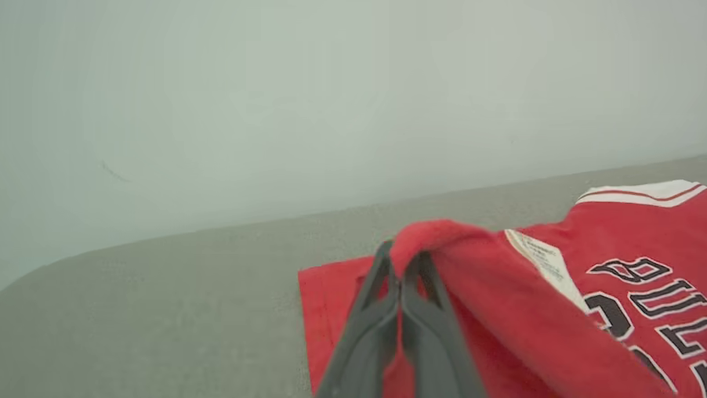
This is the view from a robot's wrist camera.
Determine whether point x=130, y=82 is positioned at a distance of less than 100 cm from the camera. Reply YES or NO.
YES
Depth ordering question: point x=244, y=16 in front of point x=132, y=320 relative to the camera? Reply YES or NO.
NO
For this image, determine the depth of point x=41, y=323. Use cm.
31.8 cm
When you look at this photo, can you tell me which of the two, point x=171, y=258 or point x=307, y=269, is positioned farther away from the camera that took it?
Point x=171, y=258
